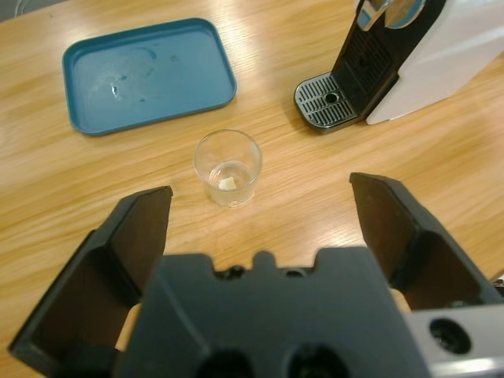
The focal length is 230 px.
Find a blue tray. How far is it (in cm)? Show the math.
Location: (147, 72)
Edge pixels: (65, 94), (226, 56)
Size in pixels = √((226 - 65)² + (94 - 56)²) = 165 px
True size ≈ 24.2 cm
Distance from the camera = focal length × true size / size in pixels = 230 × 24.2 / 165 = 33.7 cm
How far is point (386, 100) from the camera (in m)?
0.30
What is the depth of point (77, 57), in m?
0.35
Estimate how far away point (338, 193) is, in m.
0.33
